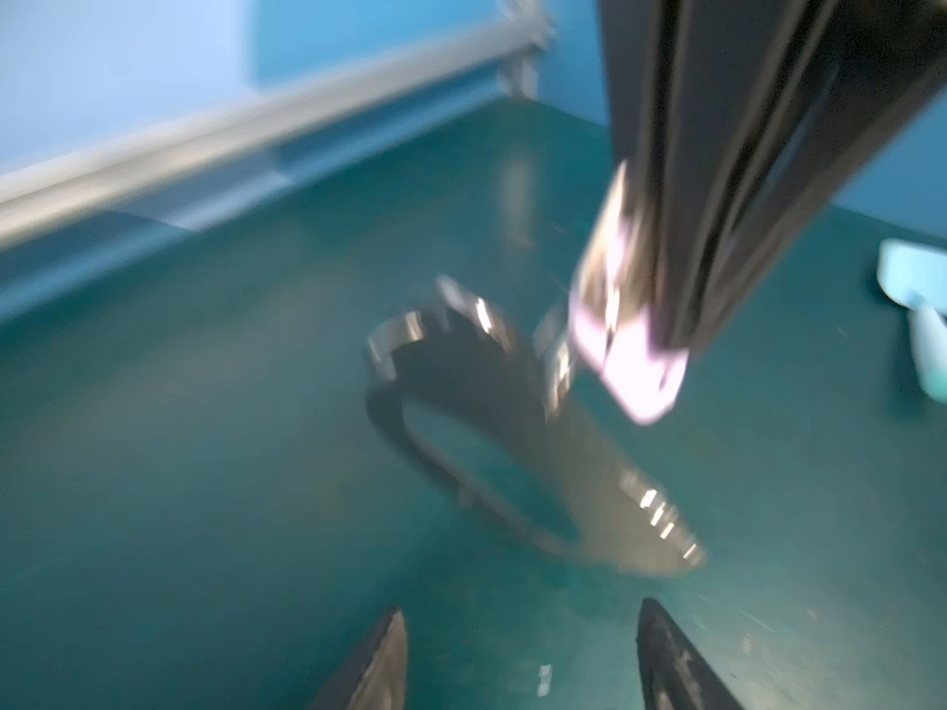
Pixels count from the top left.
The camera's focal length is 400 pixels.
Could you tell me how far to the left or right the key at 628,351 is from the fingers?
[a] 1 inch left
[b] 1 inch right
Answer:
b
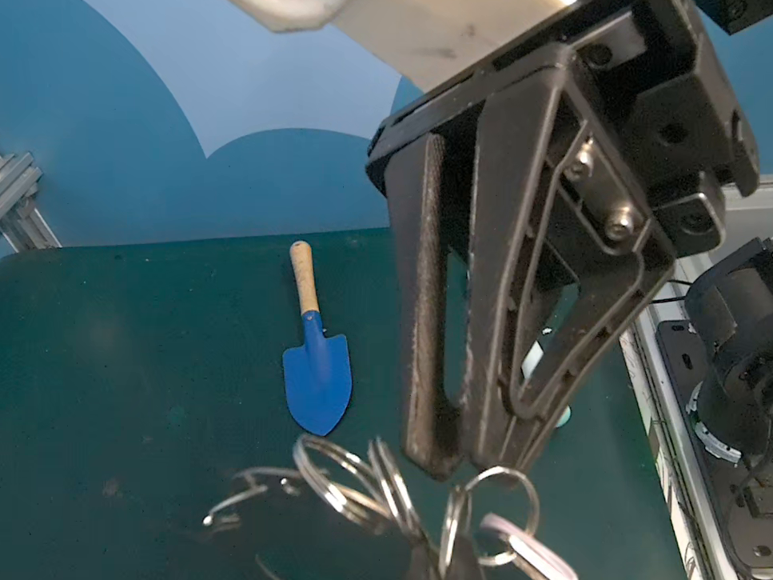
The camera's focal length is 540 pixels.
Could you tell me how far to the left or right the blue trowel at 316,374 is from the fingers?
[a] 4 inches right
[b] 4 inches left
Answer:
b
